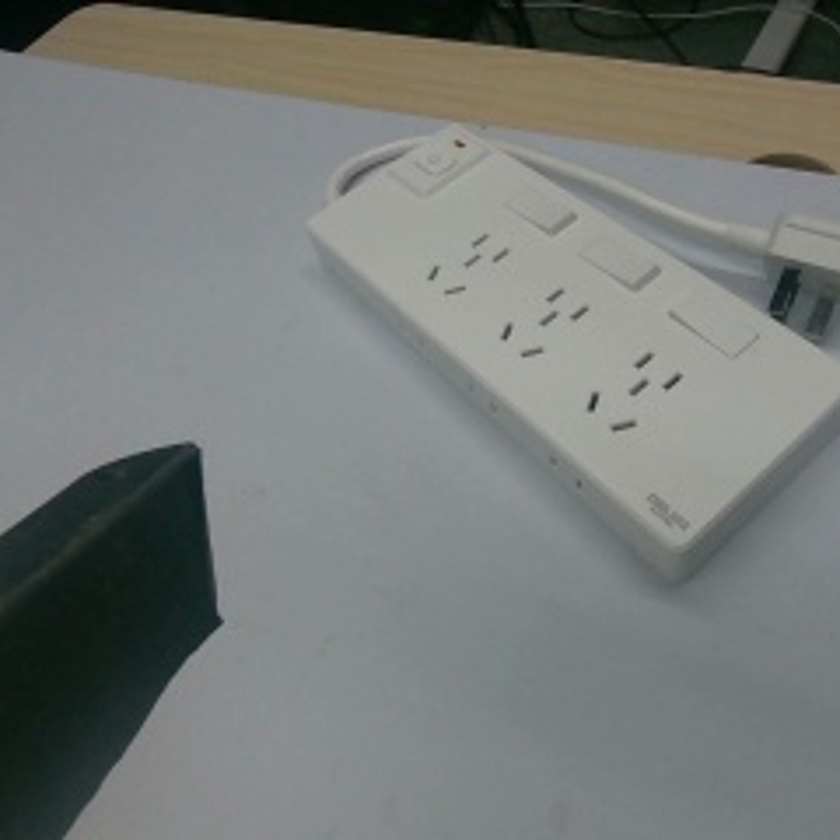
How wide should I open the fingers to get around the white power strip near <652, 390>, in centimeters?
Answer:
Approximately 8.6 centimeters.
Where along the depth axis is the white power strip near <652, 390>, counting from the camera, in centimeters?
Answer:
Approximately 24.6 centimeters.
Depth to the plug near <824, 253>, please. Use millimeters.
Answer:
Maybe 255 millimeters.
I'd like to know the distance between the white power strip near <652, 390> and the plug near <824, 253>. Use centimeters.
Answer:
It's about 7.6 centimeters.
